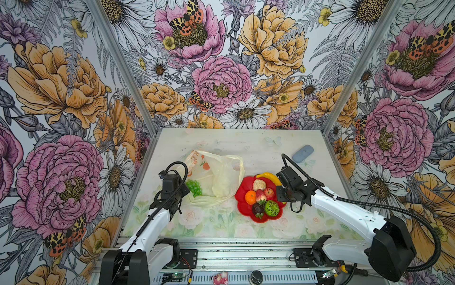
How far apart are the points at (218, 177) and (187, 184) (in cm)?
16.5
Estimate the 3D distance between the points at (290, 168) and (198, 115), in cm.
73.3
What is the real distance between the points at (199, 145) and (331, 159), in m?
0.828
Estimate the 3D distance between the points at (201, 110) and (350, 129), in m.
0.887
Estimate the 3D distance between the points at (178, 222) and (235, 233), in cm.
27.4
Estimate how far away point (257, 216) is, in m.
0.835
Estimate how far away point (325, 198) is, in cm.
53.7
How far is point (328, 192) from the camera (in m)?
0.538
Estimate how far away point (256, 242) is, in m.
0.823
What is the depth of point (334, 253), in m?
0.609
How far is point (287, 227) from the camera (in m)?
0.841
